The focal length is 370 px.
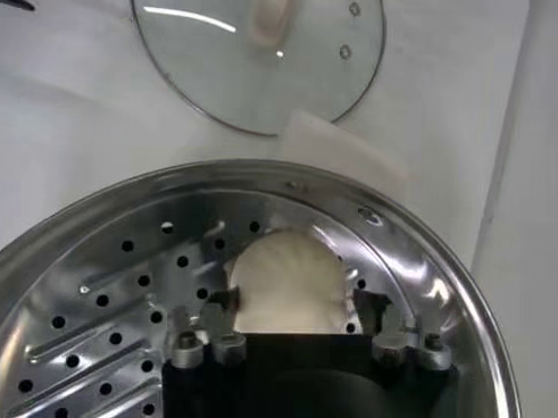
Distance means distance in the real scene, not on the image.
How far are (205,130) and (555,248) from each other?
0.469 m

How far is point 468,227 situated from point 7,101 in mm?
519

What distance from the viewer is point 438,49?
0.471m

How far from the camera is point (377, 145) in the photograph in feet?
1.437

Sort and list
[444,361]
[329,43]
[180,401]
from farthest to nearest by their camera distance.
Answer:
[329,43] > [444,361] > [180,401]

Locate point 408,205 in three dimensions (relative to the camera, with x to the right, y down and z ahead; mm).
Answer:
(155, -5, 446)

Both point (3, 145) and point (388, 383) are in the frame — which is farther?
point (3, 145)

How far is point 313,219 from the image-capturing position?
255mm

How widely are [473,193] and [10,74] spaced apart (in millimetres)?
522

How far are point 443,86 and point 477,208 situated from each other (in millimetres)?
161

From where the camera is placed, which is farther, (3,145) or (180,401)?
(3,145)

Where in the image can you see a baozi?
(286, 284)

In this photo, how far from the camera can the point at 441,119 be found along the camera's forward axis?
467 mm

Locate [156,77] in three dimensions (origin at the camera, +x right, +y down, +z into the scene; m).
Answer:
(-0.122, -0.131, 0.370)

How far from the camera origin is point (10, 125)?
33.3 cm

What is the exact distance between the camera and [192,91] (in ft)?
1.239

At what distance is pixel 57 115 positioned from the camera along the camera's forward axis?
344 mm

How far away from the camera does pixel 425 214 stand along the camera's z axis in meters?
0.452
